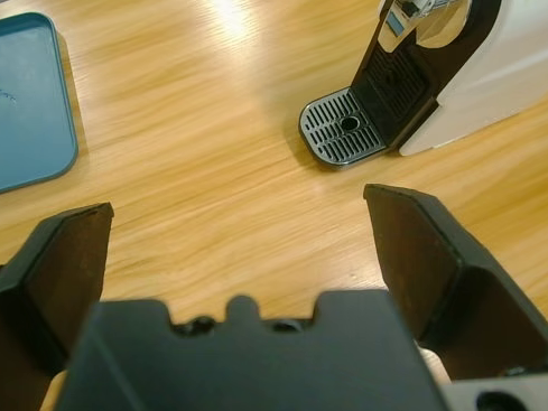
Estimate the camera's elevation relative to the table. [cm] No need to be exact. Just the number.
35
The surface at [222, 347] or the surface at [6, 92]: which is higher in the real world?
surface at [222, 347]
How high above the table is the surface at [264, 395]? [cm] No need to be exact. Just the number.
30
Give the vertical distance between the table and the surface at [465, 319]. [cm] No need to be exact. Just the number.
26
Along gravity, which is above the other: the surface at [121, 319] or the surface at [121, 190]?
surface at [121, 319]
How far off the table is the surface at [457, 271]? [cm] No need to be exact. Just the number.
27
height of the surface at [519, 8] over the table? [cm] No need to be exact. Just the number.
20
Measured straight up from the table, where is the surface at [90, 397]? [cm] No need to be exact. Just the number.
30
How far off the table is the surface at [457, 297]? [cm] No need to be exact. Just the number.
27
